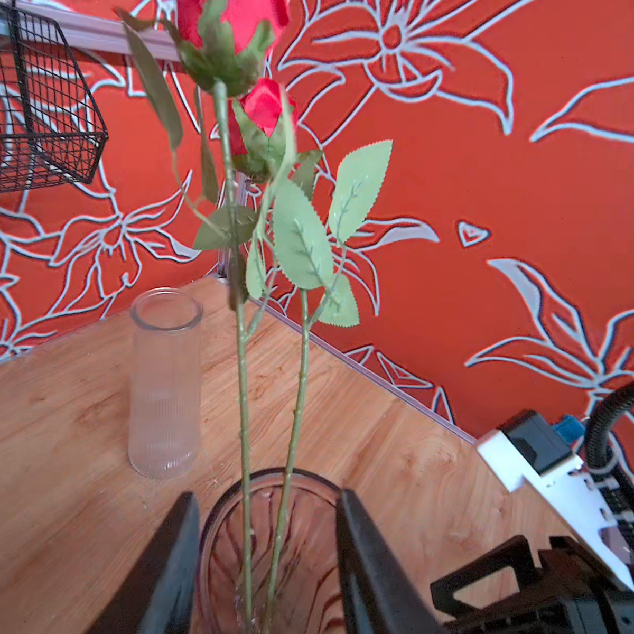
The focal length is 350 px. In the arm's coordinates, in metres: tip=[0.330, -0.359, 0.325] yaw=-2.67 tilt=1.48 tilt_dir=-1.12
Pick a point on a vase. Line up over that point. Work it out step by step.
Vase: pixel (314, 613)
Where the gripper would land: below the image
Gap right in the image ≈ 0.057 m
Gap up in the image ≈ 0.034 m
Image right, in the arm's axes = (cos(yaw), sin(yaw)) = (cos(-2.67), sin(-2.67)) = (-0.891, -0.454)
Image up, in the arm's axes = (-sin(yaw), cos(yaw)) = (0.454, -0.891)
Move = gap right · image right + gap up · image up = 0.057 · (-0.891, -0.454) + 0.034 · (0.454, -0.891) = (-0.035, -0.056) m
New position = tip + move = (0.330, -0.359) + (-0.035, -0.056) = (0.295, -0.415) m
Length of the move = √((-0.035)² + (-0.056)²) = 0.066 m
Lined up before the move (within 0.02 m)? 0.066 ≥ 0.02, so no
